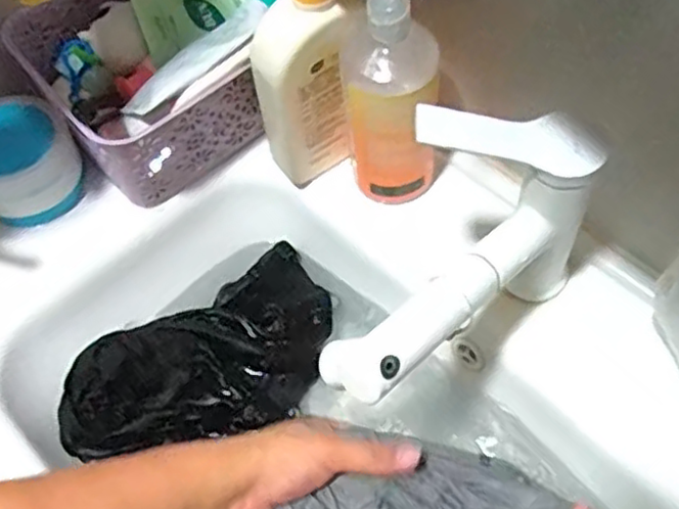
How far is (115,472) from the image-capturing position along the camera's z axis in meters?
0.364

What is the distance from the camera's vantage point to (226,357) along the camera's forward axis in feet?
1.908

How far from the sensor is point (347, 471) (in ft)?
1.397

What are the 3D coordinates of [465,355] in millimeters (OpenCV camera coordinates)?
(99, 79, 562)

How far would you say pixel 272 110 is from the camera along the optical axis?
1.784 ft

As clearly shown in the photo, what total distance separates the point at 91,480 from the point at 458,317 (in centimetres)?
20.7

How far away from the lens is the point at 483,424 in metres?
0.573

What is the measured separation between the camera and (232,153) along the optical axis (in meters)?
0.625

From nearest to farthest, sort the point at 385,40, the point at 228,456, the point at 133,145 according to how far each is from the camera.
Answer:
the point at 228,456, the point at 385,40, the point at 133,145

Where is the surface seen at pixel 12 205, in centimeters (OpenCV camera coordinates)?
(-25.0, -3.7, 54.6)

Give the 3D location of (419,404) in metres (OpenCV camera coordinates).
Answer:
(0.066, 0.123, 0.586)

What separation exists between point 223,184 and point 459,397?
10.63 inches

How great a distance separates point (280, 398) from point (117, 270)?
17.0cm

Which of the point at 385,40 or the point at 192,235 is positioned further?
the point at 192,235

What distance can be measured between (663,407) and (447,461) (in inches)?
7.05

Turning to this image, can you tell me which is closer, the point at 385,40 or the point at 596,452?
the point at 385,40

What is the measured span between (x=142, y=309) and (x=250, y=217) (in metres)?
0.123

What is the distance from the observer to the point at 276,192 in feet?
2.102

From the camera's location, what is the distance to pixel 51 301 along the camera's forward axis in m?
0.566

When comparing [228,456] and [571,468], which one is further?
[571,468]

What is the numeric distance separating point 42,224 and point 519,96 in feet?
1.283

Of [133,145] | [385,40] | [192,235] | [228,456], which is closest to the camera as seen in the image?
[228,456]

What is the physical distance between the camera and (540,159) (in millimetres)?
389
